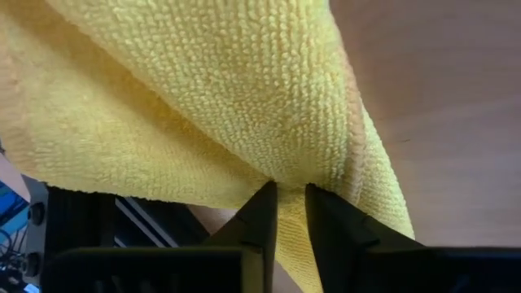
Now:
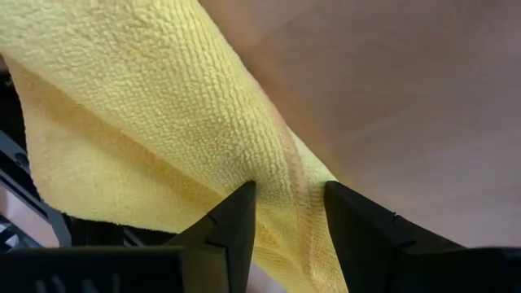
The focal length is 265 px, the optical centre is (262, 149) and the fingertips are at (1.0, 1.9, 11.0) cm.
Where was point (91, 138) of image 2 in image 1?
[80, 69]
